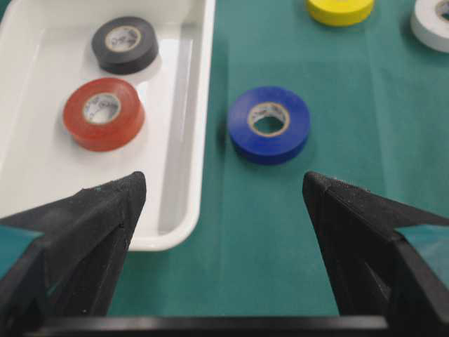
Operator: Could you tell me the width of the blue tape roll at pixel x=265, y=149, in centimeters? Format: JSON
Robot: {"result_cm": 7}
